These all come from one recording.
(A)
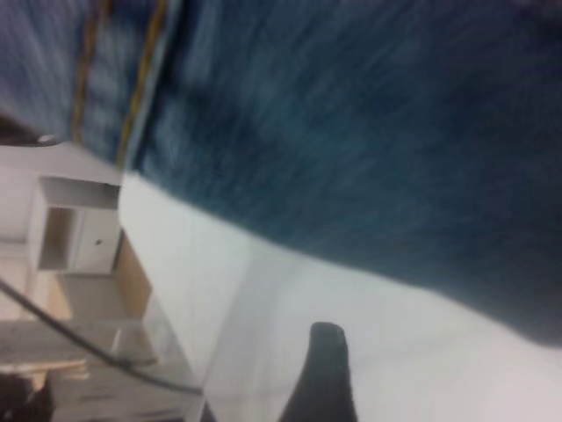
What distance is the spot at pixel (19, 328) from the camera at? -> 1.361 m
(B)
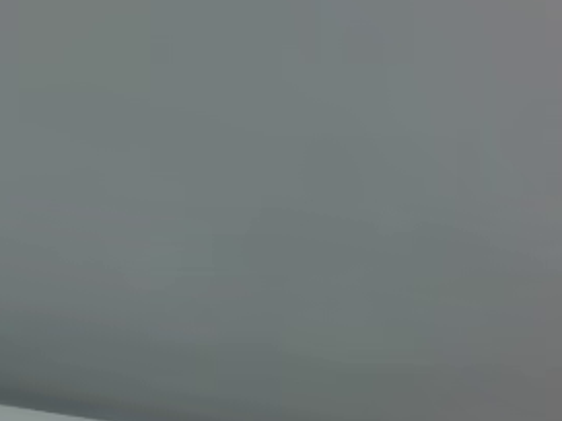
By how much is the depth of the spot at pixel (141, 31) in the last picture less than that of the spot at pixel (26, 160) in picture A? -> 2.261 m
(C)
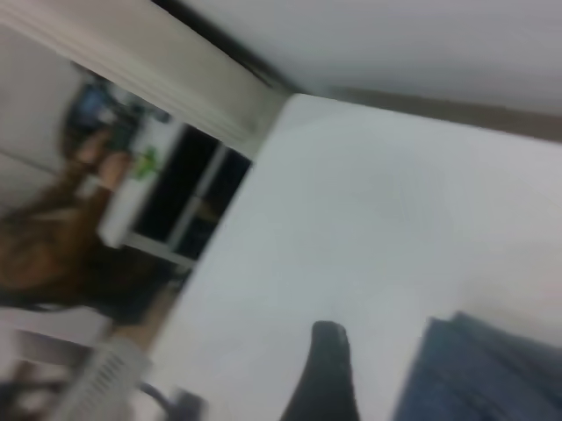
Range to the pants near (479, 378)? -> 0.434 m
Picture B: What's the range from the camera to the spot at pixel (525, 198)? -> 0.788 m
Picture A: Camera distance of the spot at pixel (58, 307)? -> 3.033 m
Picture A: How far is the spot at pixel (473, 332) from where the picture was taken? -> 0.213 m
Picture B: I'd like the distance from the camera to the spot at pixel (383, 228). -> 0.803 m
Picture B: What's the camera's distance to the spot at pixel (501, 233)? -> 0.806 m
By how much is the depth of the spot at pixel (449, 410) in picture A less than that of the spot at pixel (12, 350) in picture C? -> 2.958 m
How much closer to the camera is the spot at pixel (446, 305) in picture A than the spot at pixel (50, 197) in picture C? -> 2.040 m
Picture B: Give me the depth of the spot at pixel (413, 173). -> 0.776 m
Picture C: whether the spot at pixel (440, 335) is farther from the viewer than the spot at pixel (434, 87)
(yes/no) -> No
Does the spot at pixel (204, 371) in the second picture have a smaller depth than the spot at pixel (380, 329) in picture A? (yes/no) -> No
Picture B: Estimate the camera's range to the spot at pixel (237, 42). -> 0.715 m
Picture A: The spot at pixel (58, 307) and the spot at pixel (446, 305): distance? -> 3.130 m
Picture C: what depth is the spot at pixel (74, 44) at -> 0.828 m
